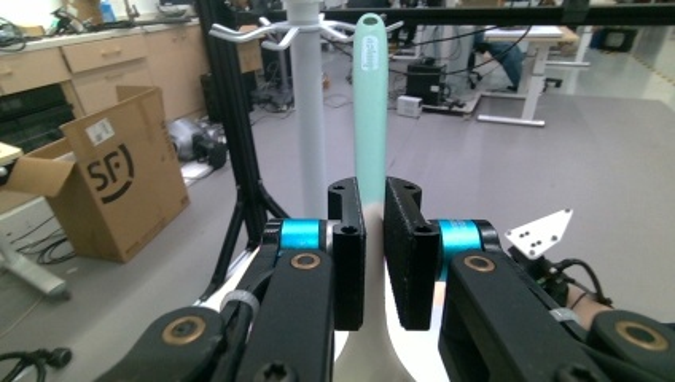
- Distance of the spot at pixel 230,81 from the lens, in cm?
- 116.9 centimetres
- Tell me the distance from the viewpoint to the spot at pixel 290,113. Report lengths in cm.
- 332.3 centimetres
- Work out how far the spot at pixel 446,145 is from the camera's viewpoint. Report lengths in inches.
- 100.6 inches
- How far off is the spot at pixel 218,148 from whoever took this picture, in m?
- 2.307 metres
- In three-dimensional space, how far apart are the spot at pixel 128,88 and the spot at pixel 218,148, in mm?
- 688 millimetres
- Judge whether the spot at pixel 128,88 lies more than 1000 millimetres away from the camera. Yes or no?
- Yes
